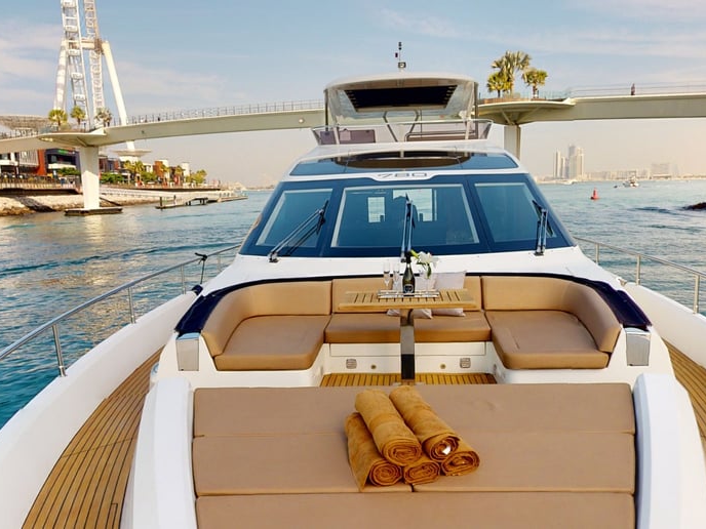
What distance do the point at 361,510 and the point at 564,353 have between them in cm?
192

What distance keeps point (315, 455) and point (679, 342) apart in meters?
4.20

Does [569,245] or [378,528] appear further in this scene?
[569,245]

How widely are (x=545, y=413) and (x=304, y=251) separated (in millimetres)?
2831

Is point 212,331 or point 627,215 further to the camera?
point 627,215

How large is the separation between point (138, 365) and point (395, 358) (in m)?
2.40

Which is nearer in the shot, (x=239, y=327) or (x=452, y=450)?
(x=452, y=450)

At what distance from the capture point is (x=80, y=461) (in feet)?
10.5

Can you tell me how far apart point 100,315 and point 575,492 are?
13620 mm

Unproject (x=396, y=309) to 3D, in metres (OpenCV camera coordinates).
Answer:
(0.29, 0.29, 3.47)

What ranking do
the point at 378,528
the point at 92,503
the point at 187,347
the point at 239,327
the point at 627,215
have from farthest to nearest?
the point at 627,215 > the point at 239,327 > the point at 187,347 > the point at 92,503 > the point at 378,528

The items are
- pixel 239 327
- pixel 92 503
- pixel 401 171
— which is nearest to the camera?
pixel 92 503

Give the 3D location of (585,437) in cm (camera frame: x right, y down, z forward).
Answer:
(97, 72, 215)

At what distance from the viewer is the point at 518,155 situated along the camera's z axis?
119 ft

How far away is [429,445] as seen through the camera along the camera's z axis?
1951 mm

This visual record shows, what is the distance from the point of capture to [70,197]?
61.1 m

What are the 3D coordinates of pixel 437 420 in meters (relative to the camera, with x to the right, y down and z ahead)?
(0.34, 0.63, 2.09)

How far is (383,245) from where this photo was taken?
4.72m

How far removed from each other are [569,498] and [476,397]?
601 mm

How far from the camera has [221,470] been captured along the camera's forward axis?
7.00 feet

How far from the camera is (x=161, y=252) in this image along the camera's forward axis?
25.3 m

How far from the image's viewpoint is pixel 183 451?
7.09 feet

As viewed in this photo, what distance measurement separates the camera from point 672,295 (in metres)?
14.5
